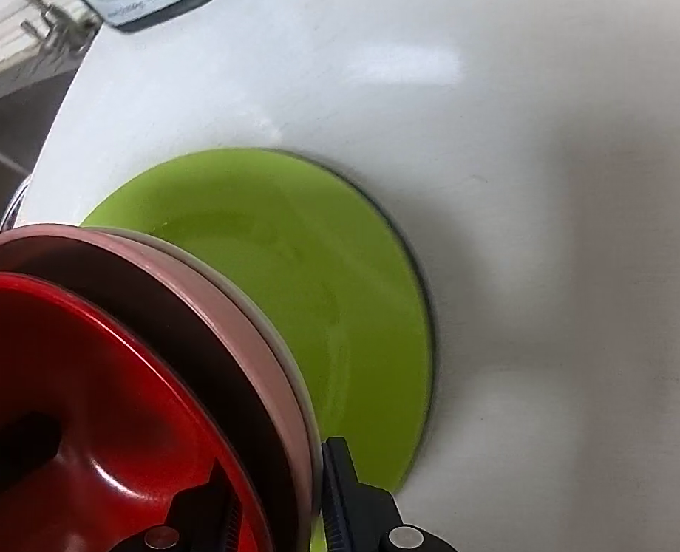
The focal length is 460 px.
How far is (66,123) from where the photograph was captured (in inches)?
11.35

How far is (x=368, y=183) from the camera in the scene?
211 millimetres

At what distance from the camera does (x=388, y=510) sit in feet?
0.274

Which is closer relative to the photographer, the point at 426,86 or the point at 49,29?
the point at 426,86

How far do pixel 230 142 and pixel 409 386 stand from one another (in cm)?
16.2

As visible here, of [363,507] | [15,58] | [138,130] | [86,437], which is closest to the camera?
[363,507]

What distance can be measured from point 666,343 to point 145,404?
0.206 m

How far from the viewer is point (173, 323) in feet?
0.273

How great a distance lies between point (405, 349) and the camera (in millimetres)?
162

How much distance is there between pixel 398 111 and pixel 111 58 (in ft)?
0.775

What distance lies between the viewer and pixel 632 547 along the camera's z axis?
0.445ft

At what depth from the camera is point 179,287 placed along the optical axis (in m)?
0.082

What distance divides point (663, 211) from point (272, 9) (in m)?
0.260

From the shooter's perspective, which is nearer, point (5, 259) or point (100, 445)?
point (5, 259)

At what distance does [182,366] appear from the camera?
0.082m

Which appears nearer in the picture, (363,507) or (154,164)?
(363,507)

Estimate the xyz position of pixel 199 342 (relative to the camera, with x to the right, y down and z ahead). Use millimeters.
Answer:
(-26, 12, 82)

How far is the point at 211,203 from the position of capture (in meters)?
0.207

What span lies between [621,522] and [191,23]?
38.8cm

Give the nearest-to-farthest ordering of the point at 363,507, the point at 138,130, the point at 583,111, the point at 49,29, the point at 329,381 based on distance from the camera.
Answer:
the point at 363,507, the point at 329,381, the point at 583,111, the point at 138,130, the point at 49,29

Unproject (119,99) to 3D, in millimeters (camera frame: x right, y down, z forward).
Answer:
(-150, -130, 278)

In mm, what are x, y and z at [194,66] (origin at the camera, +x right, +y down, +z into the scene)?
(-90, -141, 267)

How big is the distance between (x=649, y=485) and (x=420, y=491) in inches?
3.99
